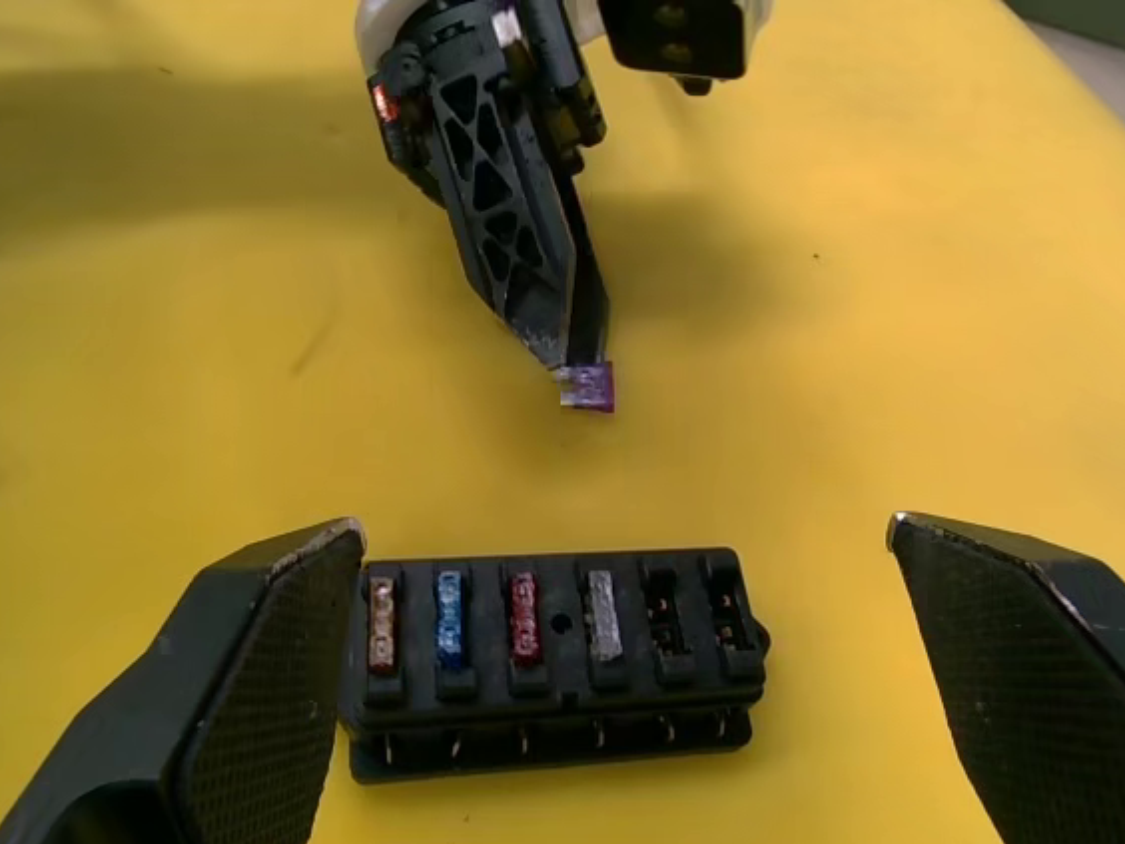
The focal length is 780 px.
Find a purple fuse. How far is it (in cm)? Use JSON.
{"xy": [585, 384], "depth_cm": 22.5}
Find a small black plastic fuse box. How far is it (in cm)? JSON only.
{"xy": [593, 657], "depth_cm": 16.2}
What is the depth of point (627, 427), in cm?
22.7
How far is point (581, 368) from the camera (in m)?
0.223
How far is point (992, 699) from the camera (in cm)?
8.2
